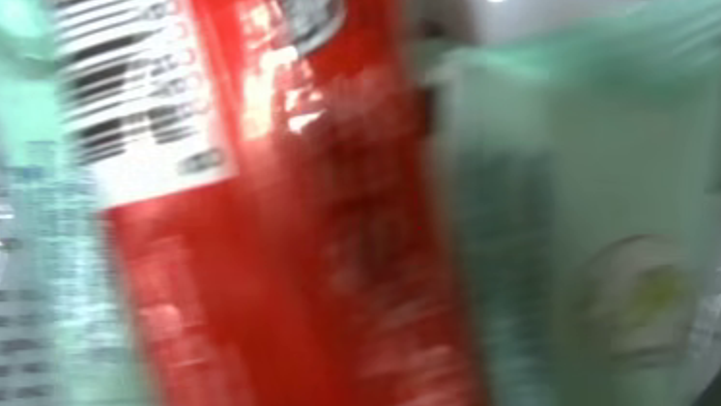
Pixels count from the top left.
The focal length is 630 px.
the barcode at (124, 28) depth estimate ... 64 millimetres
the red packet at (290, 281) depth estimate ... 63 millimetres
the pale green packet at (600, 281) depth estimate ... 66 millimetres
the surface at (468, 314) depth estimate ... 64 millimetres
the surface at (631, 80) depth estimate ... 67 millimetres
